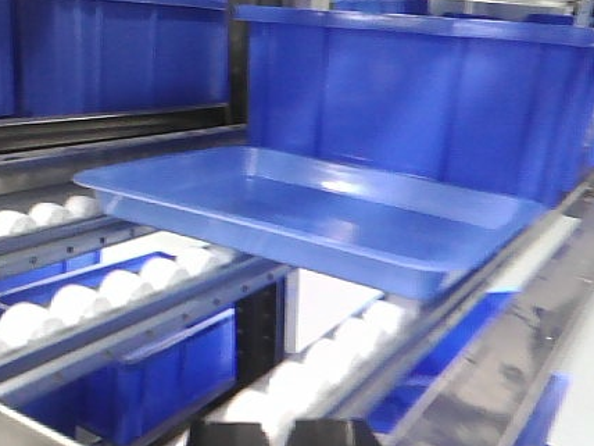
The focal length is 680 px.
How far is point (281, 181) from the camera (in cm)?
71.8
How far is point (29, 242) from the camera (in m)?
0.525
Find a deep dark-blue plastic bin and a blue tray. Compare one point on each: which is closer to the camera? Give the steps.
Deep dark-blue plastic bin: pixel (99, 49), depth ≈ 82.5 cm
Blue tray: pixel (210, 188), depth ≈ 65.9 cm
Compare the depths: 65.9 < 82.5
Answer: blue tray
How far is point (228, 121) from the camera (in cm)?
94.4
